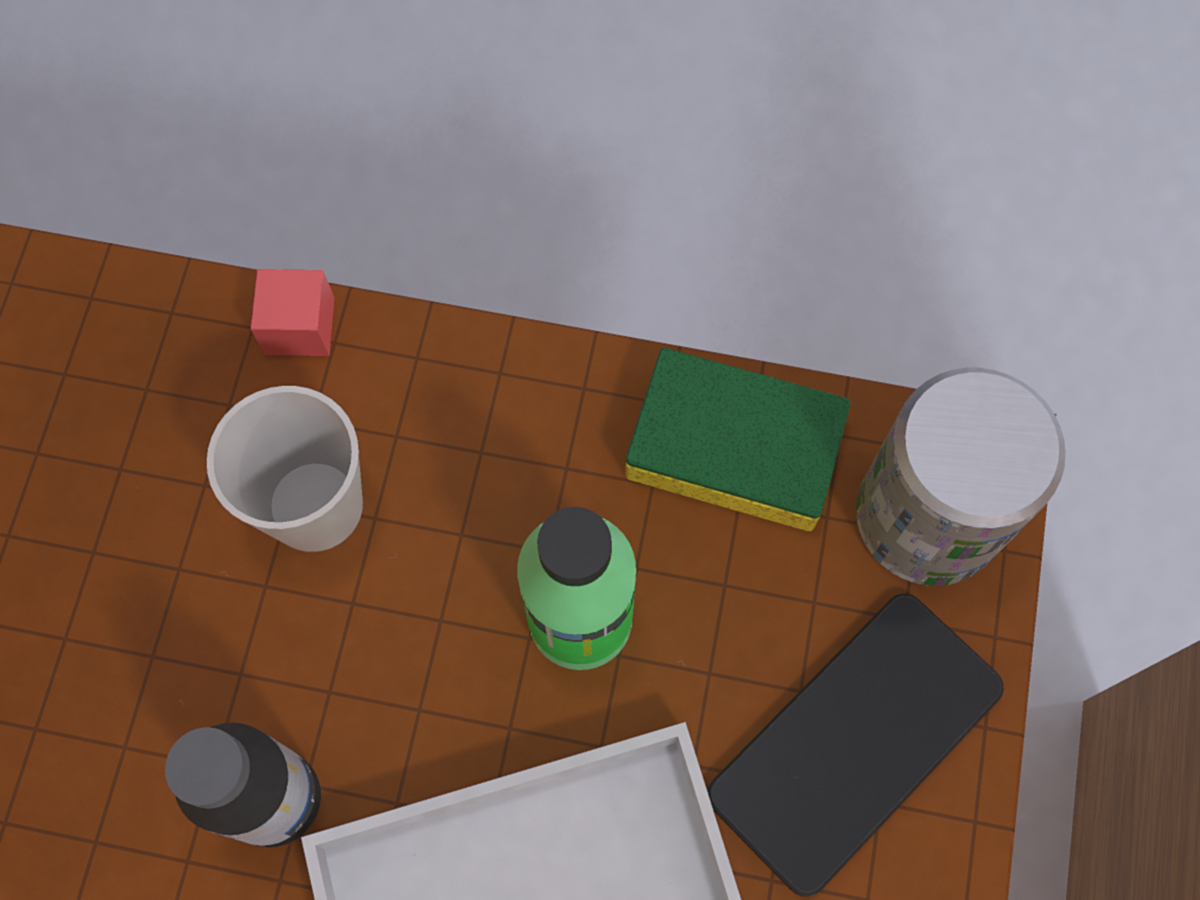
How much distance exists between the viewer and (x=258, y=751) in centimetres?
58.5

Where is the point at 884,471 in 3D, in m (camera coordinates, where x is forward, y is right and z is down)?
(0.642, 0.128, 0.010)

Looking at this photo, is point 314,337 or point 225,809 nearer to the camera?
point 225,809

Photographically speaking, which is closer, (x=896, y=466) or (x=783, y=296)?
(x=896, y=466)

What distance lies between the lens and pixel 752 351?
1502mm

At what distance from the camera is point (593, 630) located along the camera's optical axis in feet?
2.014

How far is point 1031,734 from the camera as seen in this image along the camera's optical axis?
4.489ft

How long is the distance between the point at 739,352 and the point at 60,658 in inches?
36.44

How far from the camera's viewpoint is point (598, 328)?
151.1cm

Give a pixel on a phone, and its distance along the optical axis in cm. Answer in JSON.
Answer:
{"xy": [854, 744], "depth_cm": 67.4}

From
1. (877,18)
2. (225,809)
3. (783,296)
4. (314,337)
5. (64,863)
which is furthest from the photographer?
(877,18)

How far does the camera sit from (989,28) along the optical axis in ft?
5.359

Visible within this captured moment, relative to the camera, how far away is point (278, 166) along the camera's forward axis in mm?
1578

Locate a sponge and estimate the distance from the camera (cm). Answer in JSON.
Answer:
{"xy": [737, 439], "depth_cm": 70.3}

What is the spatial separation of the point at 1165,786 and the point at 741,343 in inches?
24.14

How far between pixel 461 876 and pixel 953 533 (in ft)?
0.898

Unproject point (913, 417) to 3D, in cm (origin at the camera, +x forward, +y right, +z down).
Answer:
(62.0, 13.6, -1.4)

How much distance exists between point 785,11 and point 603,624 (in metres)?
1.202

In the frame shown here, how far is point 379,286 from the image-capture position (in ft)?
5.015
